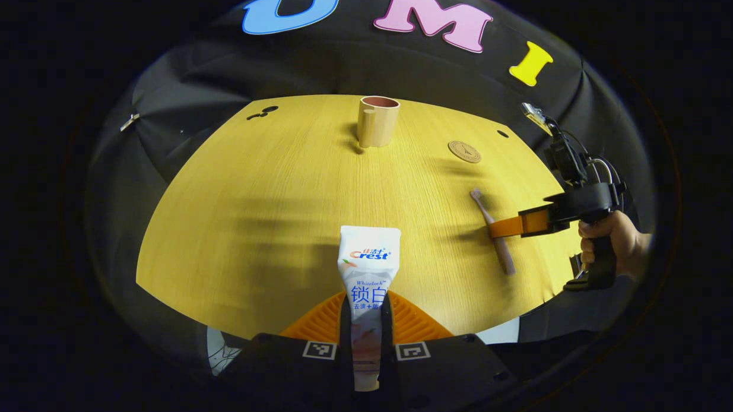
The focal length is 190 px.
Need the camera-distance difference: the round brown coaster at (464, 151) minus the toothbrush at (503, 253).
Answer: 0.161 meters farther.
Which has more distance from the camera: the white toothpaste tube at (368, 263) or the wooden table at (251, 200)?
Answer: That would be the wooden table.
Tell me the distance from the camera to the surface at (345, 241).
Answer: Looks like 0.136 meters.
